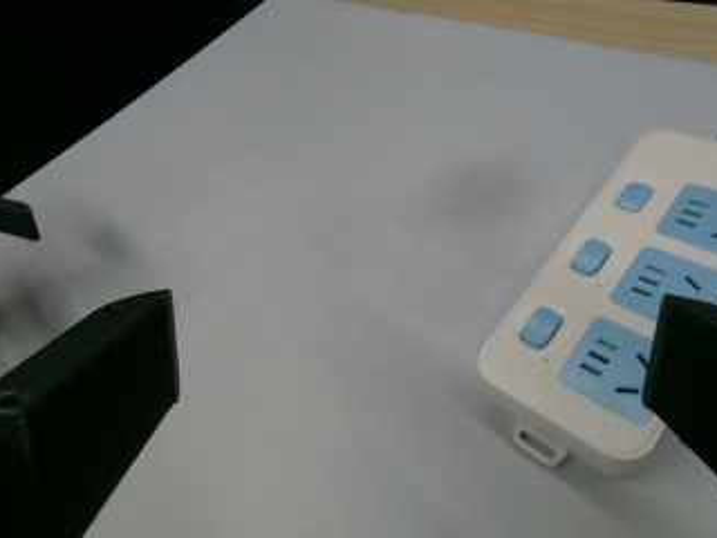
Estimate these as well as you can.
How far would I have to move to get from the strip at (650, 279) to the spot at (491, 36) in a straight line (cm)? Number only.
26.9

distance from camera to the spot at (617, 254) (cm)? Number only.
21.4

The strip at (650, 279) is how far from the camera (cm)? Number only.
20.2

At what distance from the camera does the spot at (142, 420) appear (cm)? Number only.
7.9

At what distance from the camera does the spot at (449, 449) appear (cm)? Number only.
21.6

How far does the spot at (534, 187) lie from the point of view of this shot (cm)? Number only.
28.7

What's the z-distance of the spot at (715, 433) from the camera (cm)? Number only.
7.7

